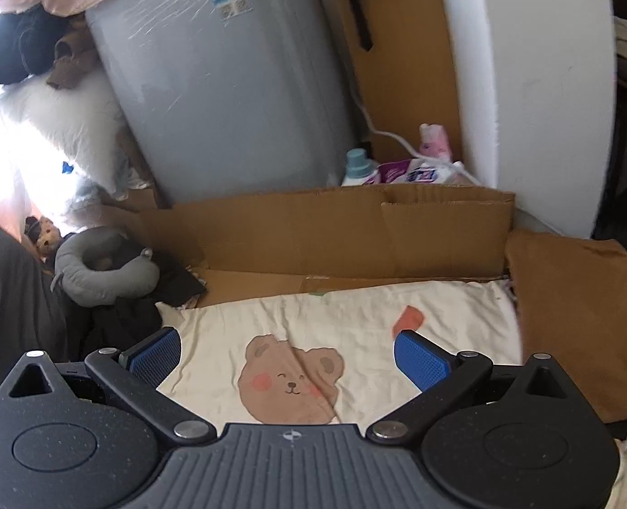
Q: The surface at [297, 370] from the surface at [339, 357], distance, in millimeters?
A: Approx. 81 mm.
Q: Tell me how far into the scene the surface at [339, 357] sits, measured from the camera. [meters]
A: Approx. 0.609 m.
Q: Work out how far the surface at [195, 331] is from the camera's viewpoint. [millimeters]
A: Approx. 730 mm.
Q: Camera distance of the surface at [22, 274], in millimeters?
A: Approx. 608 mm.
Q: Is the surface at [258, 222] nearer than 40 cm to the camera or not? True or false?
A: False.
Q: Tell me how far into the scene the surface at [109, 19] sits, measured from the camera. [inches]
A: Approx. 19.8 in.
